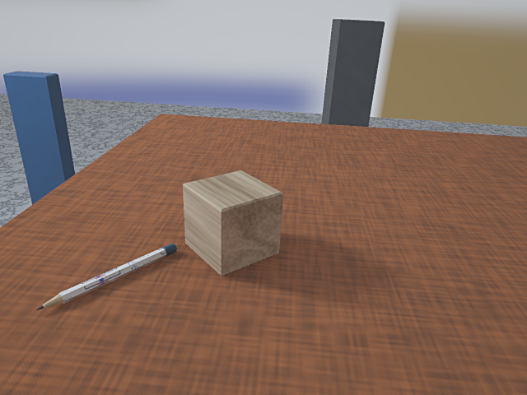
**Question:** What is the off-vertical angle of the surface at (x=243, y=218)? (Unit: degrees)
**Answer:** 0

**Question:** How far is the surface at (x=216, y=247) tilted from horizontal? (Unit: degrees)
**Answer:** 90

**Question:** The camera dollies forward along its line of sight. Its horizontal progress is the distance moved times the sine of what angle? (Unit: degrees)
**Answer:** 65

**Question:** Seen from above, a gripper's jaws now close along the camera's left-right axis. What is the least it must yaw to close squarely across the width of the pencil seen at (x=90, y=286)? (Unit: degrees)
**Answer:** 41

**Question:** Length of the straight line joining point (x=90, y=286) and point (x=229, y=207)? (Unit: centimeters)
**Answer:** 10.0

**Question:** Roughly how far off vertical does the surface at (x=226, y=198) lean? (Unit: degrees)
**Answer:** 90

